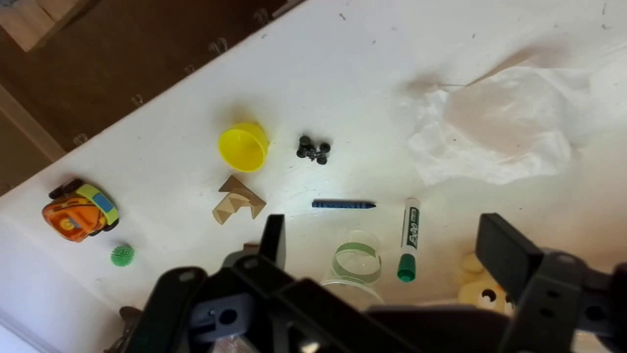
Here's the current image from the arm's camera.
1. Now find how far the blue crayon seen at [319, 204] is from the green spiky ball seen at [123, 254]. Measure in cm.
~41 cm.
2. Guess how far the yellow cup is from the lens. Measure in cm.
~43 cm.
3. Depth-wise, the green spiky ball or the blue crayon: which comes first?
The blue crayon.
